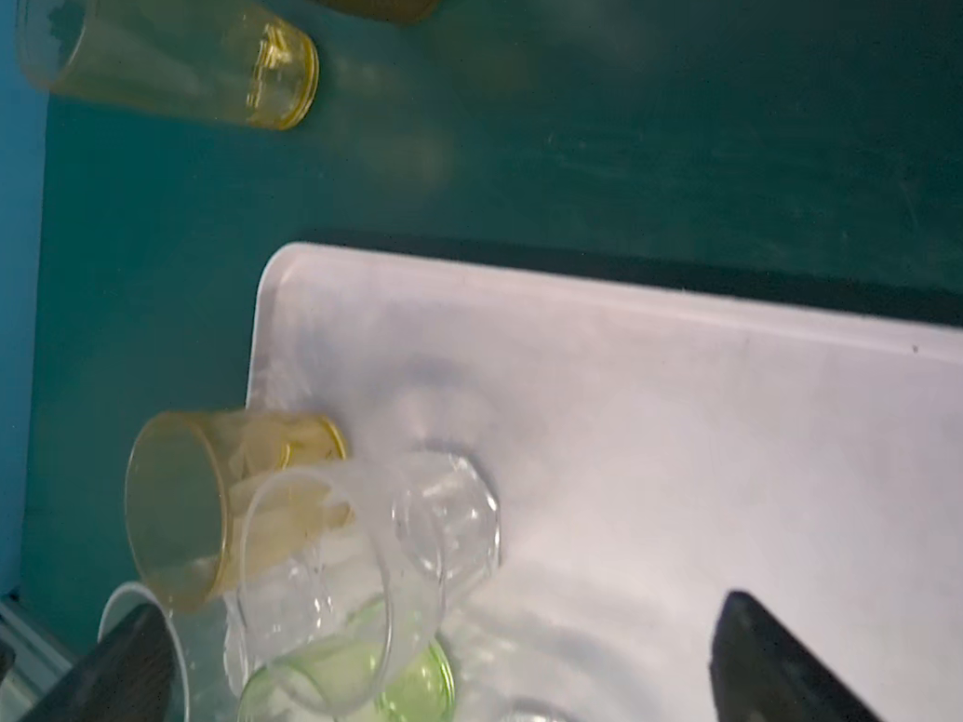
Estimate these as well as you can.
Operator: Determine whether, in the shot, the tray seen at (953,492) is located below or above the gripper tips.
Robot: above
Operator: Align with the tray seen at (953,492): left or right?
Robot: right
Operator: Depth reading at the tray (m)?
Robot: 0.194 m
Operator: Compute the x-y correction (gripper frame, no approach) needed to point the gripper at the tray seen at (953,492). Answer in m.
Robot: right by 0.165 m and down by 0.056 m
